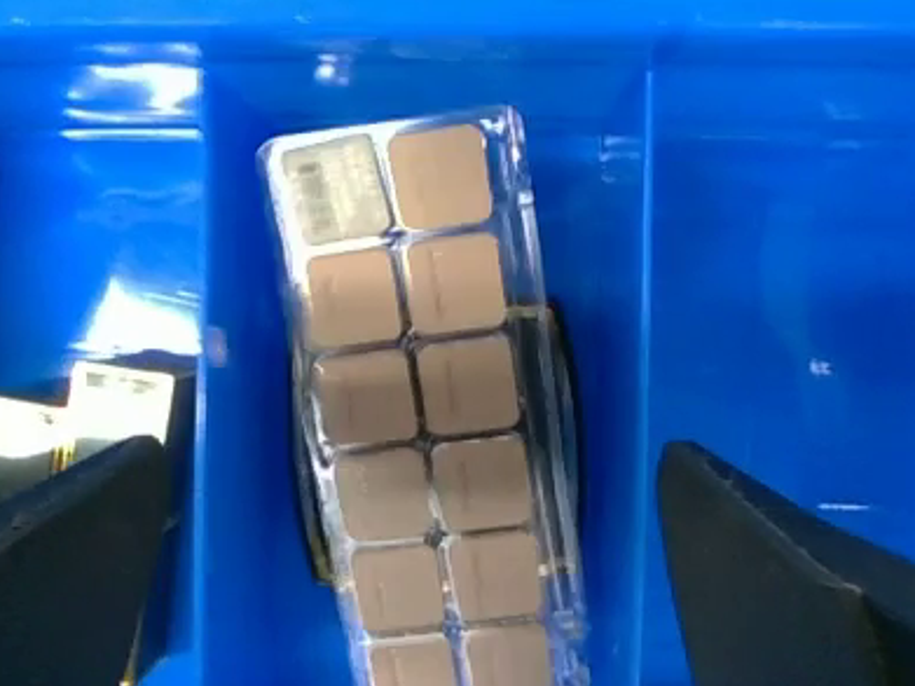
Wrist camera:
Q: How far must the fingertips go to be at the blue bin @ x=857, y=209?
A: It measures 0.136 metres.
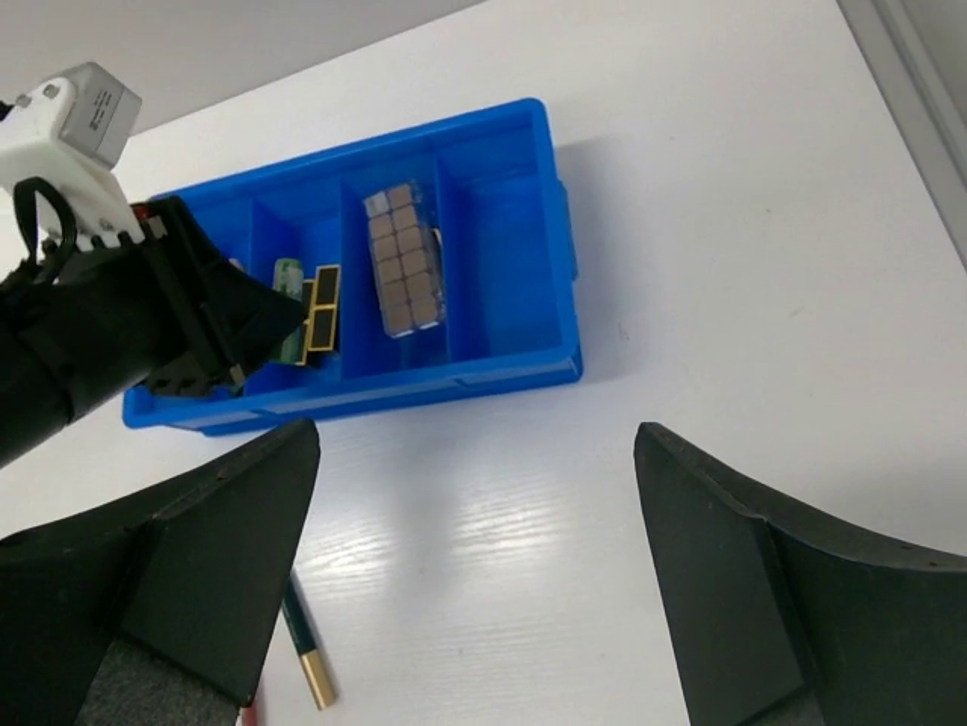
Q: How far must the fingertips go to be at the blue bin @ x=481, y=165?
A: It measures 0.374 metres.
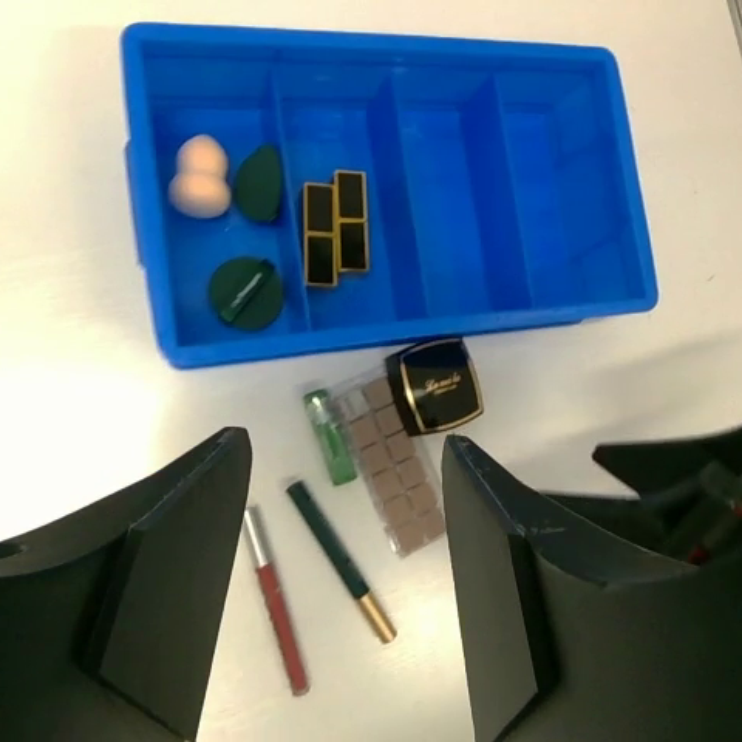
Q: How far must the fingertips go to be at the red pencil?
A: It measures 0.284 metres.
